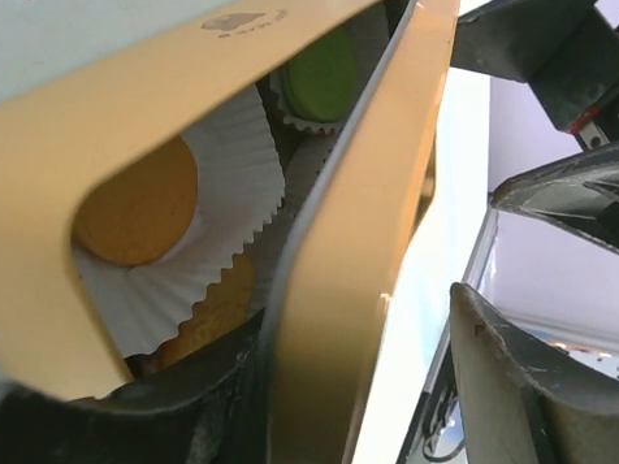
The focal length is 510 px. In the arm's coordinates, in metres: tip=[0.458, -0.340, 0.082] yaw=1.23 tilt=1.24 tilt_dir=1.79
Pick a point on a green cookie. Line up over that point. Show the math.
Green cookie: at (320, 77)
Going straight down, the gripper lands at: (236, 265)
Offset right in the picture ≈ 0.072 m
Offset up in the picture ≈ 0.055 m
Picture right, in the arm's axes = (cos(yaw), sin(yaw)) = (cos(1.23), sin(1.23)) = (0.334, 0.942)
Picture up, in the arm's axes = (-sin(yaw), cos(yaw)) = (-0.942, 0.334)
Move = offset right × picture right + offset up × picture up = 0.072 × (0.334, 0.942) + 0.055 × (-0.942, 0.334) = (-0.028, 0.086) m
Goal = tip + move = (0.458, -0.340) + (-0.028, 0.086) = (0.430, -0.254) m
Length of the move = √((-0.028)² + 0.086²) = 0.090 m
Already lined up (within 0.02 m)? 0.090 ≥ 0.02, so no
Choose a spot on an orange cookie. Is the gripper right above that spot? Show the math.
Orange cookie: at (138, 213)
Going straight down, the gripper lands at: (236, 265)
Offset right in the picture ≈ -0.030 m
Offset up in the picture ≈ 0.027 m
Picture right, in the arm's axes = (cos(yaw), sin(yaw)) = (cos(1.23), sin(1.23)) = (0.334, 0.942)
Picture up, in the arm's axes = (-sin(yaw), cos(yaw)) = (-0.942, 0.334)
Move = offset right × picture right + offset up × picture up = -0.030 × (0.334, 0.942) + 0.027 × (-0.942, 0.334) = (-0.035, -0.019) m
Goal = tip + move = (0.458, -0.340) + (-0.035, -0.019) = (0.423, -0.359) m
Length of the move = √((-0.035)² + (-0.019)²) = 0.040 m
Lined up (within 0.02 m)? 0.040 ≥ 0.02, so no
